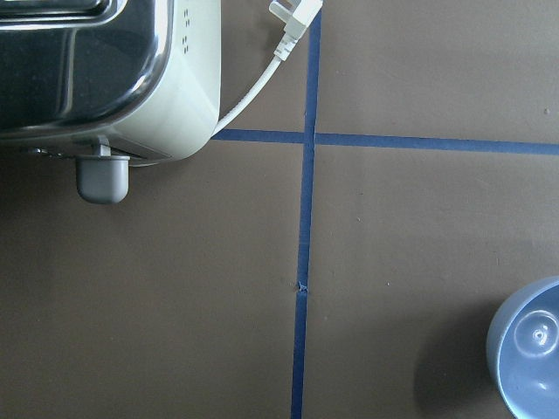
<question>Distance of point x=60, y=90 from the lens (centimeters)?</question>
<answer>about 17.3 centimeters</answer>
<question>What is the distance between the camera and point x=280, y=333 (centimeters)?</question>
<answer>about 36.9 centimeters</answer>
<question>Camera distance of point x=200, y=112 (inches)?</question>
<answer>about 10.7 inches</answer>
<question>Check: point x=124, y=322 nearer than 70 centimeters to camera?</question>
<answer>yes</answer>
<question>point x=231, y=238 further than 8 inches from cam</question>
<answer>yes</answer>
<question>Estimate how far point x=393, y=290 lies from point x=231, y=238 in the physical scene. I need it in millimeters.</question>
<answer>about 153 millimeters</answer>
